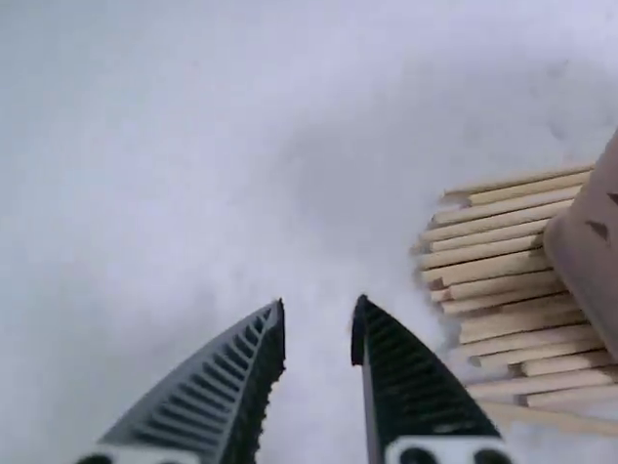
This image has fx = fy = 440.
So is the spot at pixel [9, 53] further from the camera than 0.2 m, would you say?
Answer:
Yep.
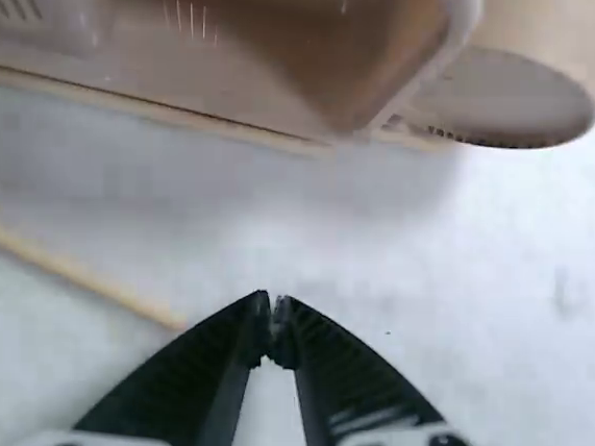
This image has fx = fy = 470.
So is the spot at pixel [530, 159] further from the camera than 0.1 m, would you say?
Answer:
Yep.
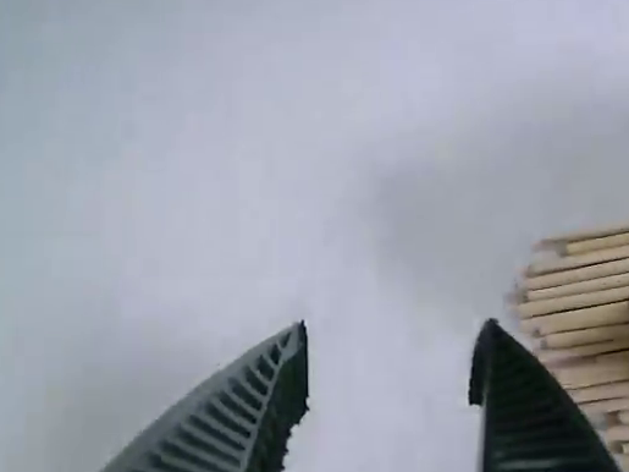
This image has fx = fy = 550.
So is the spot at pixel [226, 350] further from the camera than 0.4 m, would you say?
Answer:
Nope.
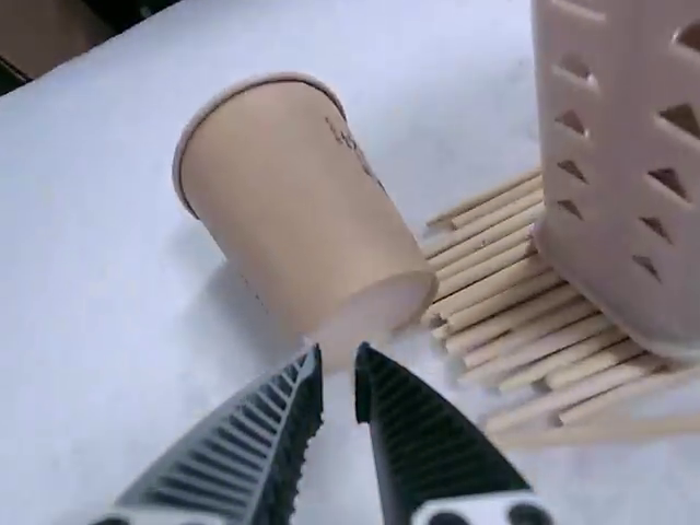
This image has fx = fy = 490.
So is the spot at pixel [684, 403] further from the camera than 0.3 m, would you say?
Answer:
Nope.
